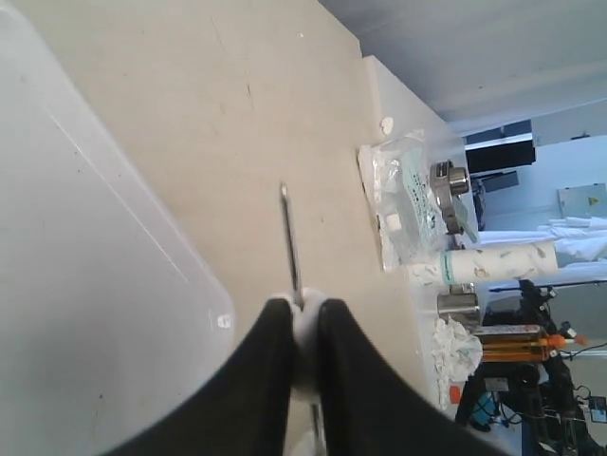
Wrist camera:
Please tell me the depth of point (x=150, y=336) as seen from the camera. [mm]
That's 281 millimetres.
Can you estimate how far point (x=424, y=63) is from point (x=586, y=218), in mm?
Around 4943 millimetres, point to point.
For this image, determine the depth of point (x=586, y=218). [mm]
5217 millimetres.
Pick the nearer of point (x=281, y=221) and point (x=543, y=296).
Point (x=281, y=221), I think.
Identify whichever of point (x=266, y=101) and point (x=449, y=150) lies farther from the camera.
Point (x=449, y=150), by depth.
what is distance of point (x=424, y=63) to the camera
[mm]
About 1198 millimetres.
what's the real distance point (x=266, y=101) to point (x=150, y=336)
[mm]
Around 285 millimetres.
